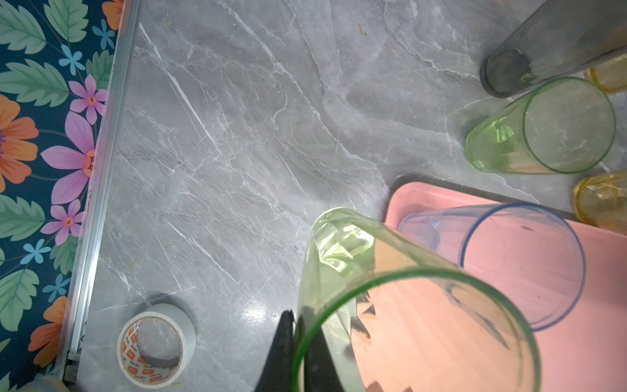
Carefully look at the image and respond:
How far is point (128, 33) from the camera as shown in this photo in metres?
0.313

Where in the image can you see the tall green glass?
(339,244)

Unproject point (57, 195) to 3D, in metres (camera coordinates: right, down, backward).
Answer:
(-0.352, -0.004, -0.316)

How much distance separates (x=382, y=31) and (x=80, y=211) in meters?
0.521

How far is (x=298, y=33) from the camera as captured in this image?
300 mm

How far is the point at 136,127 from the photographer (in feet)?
1.003

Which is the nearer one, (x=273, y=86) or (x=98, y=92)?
(x=273, y=86)

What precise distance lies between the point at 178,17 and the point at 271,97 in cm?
16.7

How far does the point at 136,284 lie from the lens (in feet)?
0.994

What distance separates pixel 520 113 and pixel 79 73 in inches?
21.50

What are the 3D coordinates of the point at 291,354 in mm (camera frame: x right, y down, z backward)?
(-3, 45, -67)

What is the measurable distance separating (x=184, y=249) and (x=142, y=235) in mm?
62

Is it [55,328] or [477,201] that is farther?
[55,328]

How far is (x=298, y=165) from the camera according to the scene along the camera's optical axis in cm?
29.9

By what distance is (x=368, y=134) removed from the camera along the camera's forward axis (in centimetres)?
29.6

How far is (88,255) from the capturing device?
315 millimetres

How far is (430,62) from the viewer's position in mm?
294
